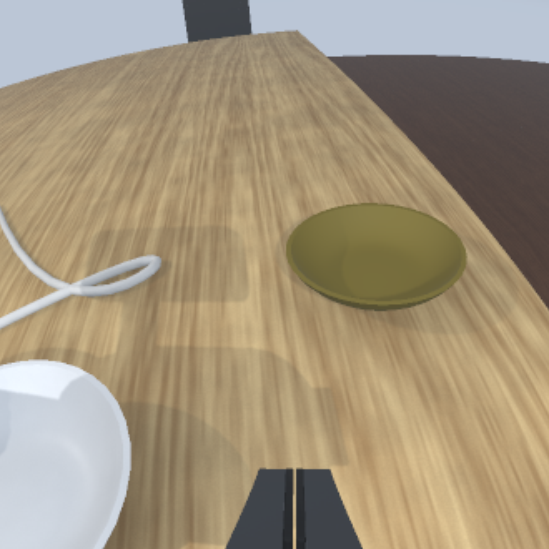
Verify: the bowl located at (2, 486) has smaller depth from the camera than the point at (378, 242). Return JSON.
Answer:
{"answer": true}
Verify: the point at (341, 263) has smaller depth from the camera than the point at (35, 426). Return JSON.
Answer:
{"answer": false}
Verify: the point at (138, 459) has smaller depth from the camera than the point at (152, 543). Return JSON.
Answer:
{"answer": false}
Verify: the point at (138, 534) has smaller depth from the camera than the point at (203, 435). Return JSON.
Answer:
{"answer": true}
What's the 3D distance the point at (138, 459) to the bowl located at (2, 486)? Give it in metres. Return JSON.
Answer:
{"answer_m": 0.067}
